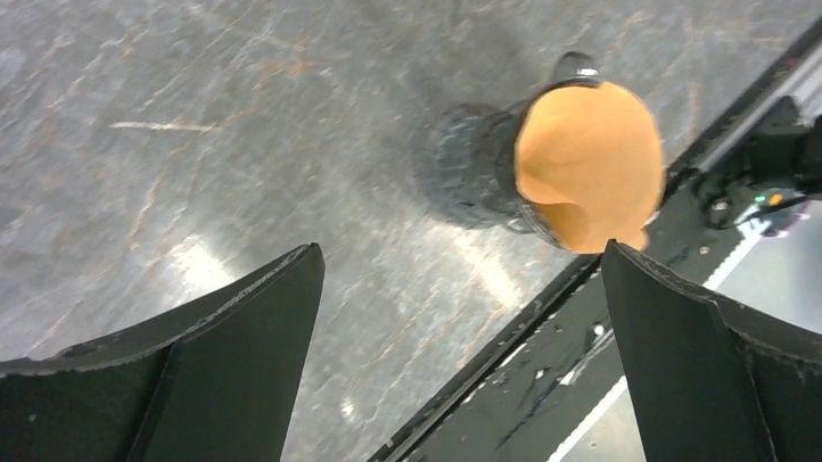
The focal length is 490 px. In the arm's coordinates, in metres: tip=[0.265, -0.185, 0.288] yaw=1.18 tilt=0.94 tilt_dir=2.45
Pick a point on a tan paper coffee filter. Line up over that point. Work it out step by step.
Tan paper coffee filter: at (589, 161)
Spot straight below the gripper: (339, 215)
Error right in the picture ≈ 0.127 m
Error up in the picture ≈ 0.037 m
Picture right, in the arm's axes = (cos(yaw), sin(yaw)) = (cos(1.18), sin(1.18)) = (0.381, 0.925)
Picture up, in the arm's axes = (-sin(yaw), cos(yaw)) = (-0.925, 0.381)
Move = error right × picture right + error up × picture up = 0.127 × (0.381, 0.925) + 0.037 × (-0.925, 0.381) = (0.014, 0.132) m
New position = tip + move = (0.265, -0.185) + (0.014, 0.132) = (0.279, -0.053) m
Length of the move = √(0.014² + 0.132²) = 0.133 m
Lined up before moving (within 0.02 m)? 0.133 ≥ 0.02, so no
